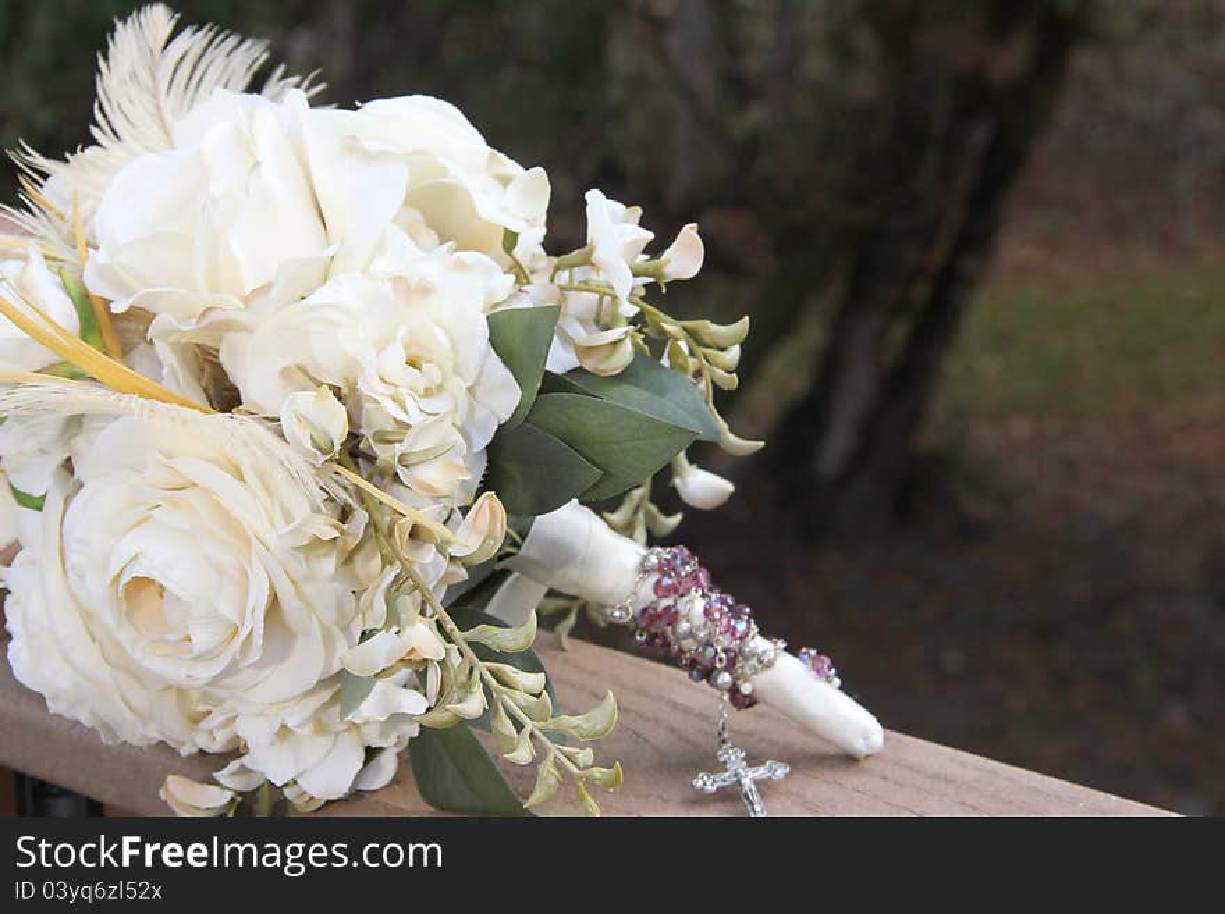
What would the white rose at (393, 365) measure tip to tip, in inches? 2.9 inches
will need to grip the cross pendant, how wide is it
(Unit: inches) 0.9 inches
